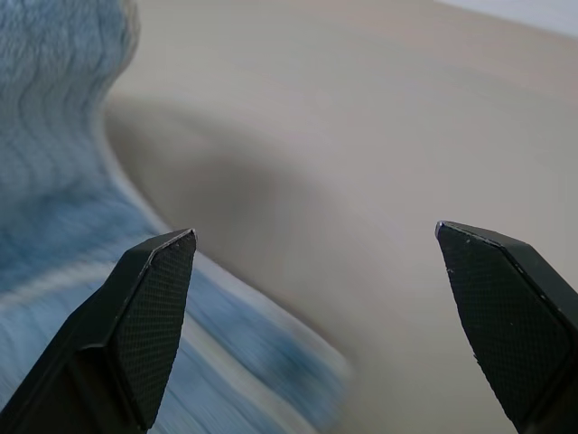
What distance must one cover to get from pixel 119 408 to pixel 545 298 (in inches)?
3.08

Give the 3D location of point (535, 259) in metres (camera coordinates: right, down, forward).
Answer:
(0.051, 0.009, 0.072)

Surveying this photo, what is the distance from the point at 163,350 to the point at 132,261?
0.020 m

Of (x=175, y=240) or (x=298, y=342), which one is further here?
(x=298, y=342)

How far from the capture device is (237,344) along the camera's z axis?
0.158 meters

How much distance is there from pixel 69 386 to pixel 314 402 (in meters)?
0.110

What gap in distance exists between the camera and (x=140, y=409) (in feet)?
0.214

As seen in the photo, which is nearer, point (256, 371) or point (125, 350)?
point (125, 350)

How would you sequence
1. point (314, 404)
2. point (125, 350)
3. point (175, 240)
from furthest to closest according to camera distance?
point (314, 404), point (175, 240), point (125, 350)

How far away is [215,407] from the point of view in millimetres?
141

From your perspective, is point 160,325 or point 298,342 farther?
point 298,342

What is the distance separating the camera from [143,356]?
0.067 metres

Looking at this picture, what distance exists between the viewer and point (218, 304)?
0.557 feet

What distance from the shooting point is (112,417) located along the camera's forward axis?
0.201ft

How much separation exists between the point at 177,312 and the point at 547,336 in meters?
0.077

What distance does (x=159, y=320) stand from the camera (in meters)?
0.075

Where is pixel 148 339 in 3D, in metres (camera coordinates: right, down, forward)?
(-0.027, 0.024, 0.070)

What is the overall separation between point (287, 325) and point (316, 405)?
36 mm

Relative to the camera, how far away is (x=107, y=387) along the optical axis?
0.060 meters

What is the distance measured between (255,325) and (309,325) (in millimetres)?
25

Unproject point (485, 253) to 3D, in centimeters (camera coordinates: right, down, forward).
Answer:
(4.5, 0.8, 7.9)

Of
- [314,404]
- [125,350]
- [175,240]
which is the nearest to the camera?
[125,350]

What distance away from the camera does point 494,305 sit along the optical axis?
7.6 cm
